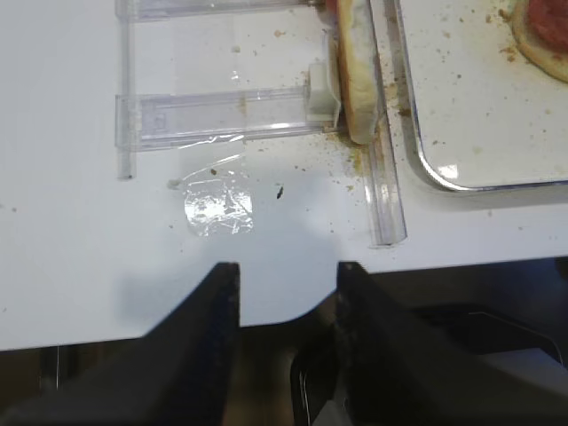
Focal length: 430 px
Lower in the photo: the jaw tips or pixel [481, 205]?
the jaw tips

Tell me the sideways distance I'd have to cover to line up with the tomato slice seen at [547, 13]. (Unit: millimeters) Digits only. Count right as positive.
174

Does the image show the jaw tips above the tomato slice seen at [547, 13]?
no

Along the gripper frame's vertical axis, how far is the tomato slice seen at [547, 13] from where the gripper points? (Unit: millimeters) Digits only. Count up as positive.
75

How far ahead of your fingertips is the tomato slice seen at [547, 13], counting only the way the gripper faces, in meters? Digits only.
0.209

